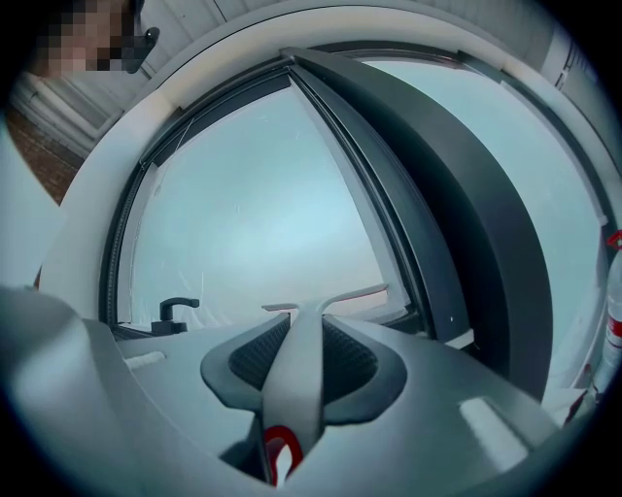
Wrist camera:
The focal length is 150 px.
Looking at this photo, would you say point (x=190, y=168) is nearer to the camera than point (x=189, y=313)? (yes/no) -> no
Estimate how far from the lens point (x=350, y=275) is. Answer in millimetres. No need to be exact. Leave out the unit. -> 180
So how far away from us is point (x=302, y=218) in this picture, in millimetres? No need to be exact. Leave out the unit. -> 218
Checking: how far is point (x=214, y=256) from my camera right now, in millimetres? No need to be exact. Leave out the unit. -> 239
point (x=174, y=264) further from lens than point (x=333, y=218)
(yes/no) -> yes
